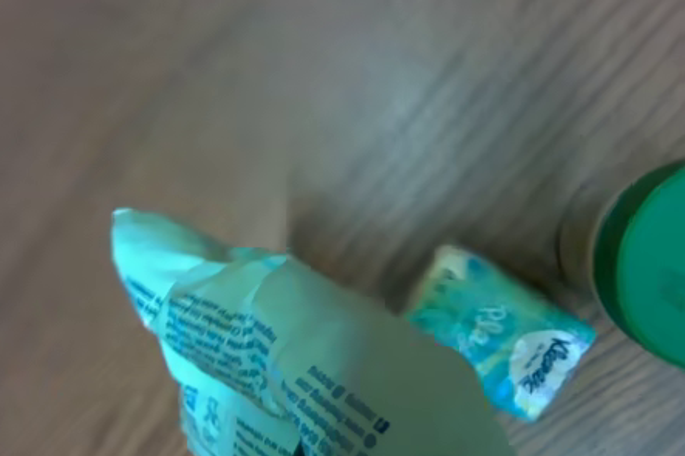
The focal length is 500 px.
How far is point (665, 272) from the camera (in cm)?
14.9
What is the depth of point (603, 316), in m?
0.23
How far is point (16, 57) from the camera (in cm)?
25.6
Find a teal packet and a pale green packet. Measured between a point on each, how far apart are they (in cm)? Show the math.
Teal packet: at (520, 340), depth ≈ 21.2 cm
Pale green packet: at (300, 368), depth ≈ 8.0 cm
Difference across the image ≈ 7.3 cm
Depth difference = 21.2 − 8.0 = 13.2 cm
Straight-line distance = √(difference across the image² + depth difference²) = √(7.3² + 13.2²) = 15.1 cm
